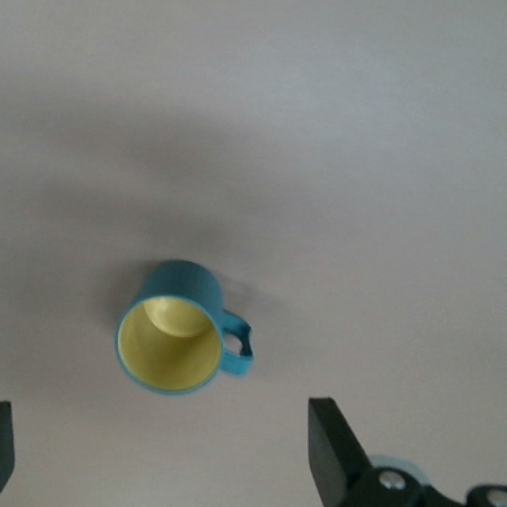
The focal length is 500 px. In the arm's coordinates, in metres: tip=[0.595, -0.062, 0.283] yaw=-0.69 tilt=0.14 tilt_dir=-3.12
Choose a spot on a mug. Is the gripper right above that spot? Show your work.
Mug: at (171, 332)
Where the gripper would land: (213, 225)
Gap right in the picture ≈ -0.040 m
Gap up in the picture ≈ -0.103 m
Picture right, in the arm's axes = (cos(yaw), sin(yaw)) = (cos(-0.69), sin(-0.69)) = (0.771, -0.637)
Picture up, in the arm's axes = (-sin(yaw), cos(yaw)) = (0.637, 0.771)
Move = gap right × picture right + gap up × picture up = -0.040 × (0.771, -0.637) + (-0.103) × (0.637, 0.771) = (-0.096, -0.054) m
Goal = tip + move = (0.595, -0.062) + (-0.096, -0.054) = (0.499, -0.116) m
Length of the move = √((-0.096)² + (-0.054)²) = 0.110 m
Lined up (within 0.02 m)? 0.110 ≥ 0.02, so no
